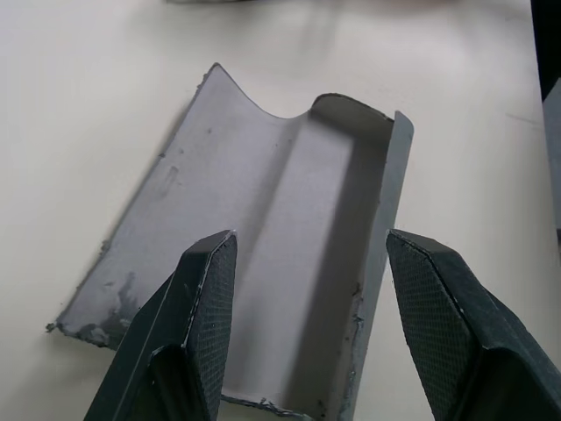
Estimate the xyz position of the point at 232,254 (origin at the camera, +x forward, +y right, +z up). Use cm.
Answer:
(10.8, -1.5, -1.3)

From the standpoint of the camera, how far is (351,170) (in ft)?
0.638

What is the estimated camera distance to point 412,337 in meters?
0.085

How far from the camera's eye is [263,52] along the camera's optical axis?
24.3 centimetres

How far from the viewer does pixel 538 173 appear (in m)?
0.208

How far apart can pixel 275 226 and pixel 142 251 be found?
2.50 inches

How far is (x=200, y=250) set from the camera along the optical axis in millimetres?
81

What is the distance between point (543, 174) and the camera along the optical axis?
0.681 feet

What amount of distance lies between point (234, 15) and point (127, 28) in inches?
3.12

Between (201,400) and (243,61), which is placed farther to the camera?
(243,61)

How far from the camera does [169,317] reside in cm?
6.4

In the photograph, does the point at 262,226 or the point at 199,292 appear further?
the point at 262,226

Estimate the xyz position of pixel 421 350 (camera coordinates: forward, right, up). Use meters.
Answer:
(0.079, 0.032, -0.032)

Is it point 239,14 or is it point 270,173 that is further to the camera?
point 239,14

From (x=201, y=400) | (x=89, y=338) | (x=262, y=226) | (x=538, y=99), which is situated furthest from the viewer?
(x=538, y=99)

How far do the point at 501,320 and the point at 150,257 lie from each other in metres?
0.141

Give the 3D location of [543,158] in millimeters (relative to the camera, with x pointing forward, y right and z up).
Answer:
(213, 163, 34)

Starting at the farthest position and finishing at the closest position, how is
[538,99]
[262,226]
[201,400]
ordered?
[538,99]
[262,226]
[201,400]

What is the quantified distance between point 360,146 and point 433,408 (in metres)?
0.150

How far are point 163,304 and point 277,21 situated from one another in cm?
25.2

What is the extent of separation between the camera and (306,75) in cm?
23.4

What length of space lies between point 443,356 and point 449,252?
0.86 inches

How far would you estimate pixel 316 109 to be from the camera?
19.5 centimetres
